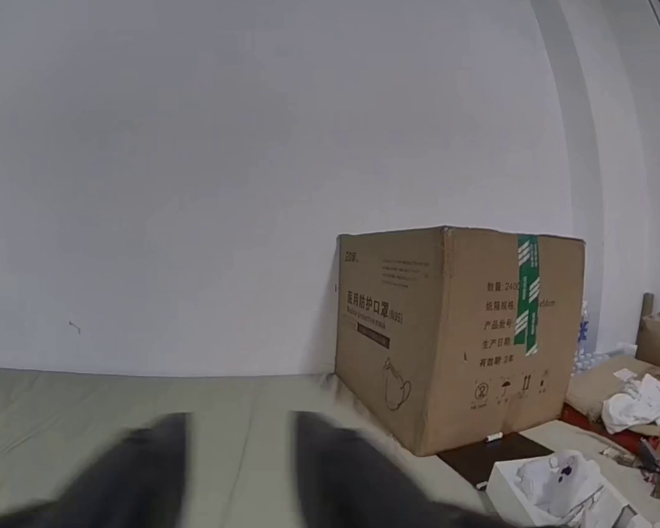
Guess how far the point at (282, 156) is from the lens.
(a) 352.9 centimetres (b) 205.3 centimetres (c) 69.5 centimetres (d) 119.5 centimetres
(d)

Can you see whether the point at (332, 395) or the point at (536, 381) is farther from the camera?
(a) the point at (536, 381) (b) the point at (332, 395)
(b)

Depth reading at the point at (39, 284)?
(a) 789.8 centimetres (b) 385.5 centimetres (c) 91.8 centimetres (d) 188.2 centimetres
(c)

Can you measure the point at (34, 375) to the point at (248, 208)?
(a) 183.3 centimetres (b) 95.3 centimetres
(b)

